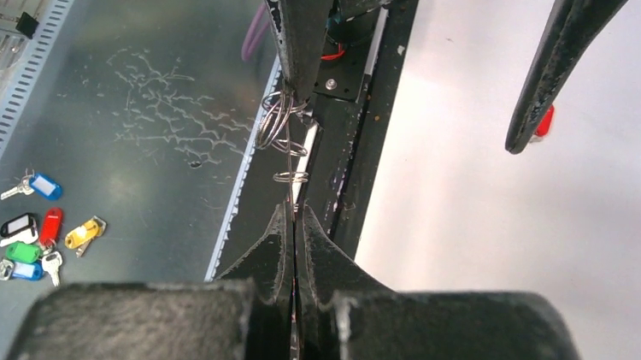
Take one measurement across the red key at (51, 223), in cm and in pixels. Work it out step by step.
True size ~ 5.0 cm
Endpoints: (45, 246), (56, 208)
Apparent size = sqrt((56 - 45)**2 + (246 - 208)**2) = 40 px
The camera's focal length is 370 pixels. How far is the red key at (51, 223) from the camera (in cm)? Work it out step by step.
Depth = focal length * true size / apparent size = 370 * 5.0 / 40 = 46.2 cm
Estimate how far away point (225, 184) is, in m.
0.46
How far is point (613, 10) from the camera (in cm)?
8.6
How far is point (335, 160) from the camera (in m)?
0.46
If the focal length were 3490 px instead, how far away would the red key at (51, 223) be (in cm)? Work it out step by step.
Depth = focal length * true size / apparent size = 3490 * 5.0 / 40 = 436.2 cm
